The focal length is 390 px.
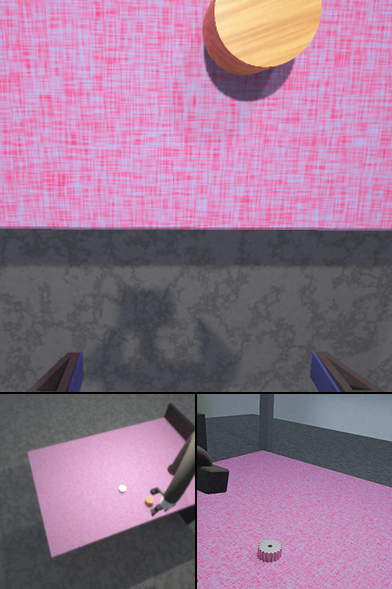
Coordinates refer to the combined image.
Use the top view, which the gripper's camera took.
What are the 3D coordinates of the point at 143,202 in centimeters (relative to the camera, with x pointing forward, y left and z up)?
(21.8, 3.0, -0.4)

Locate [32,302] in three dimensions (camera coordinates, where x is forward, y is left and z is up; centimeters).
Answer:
(88.5, 38.9, -25.2)

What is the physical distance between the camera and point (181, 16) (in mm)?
199

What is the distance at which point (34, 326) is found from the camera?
35.40 inches

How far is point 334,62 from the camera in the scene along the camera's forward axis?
21.3 cm

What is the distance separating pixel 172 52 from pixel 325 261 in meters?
0.835

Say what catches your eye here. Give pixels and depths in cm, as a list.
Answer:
- cylinder [258, 32]: 16.7 cm

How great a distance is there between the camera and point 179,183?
0.218 m

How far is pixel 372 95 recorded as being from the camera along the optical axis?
0.220 meters

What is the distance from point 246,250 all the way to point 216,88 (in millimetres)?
736

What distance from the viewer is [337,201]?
0.757ft

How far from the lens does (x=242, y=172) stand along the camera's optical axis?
0.221 m

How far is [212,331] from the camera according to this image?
3.121 ft
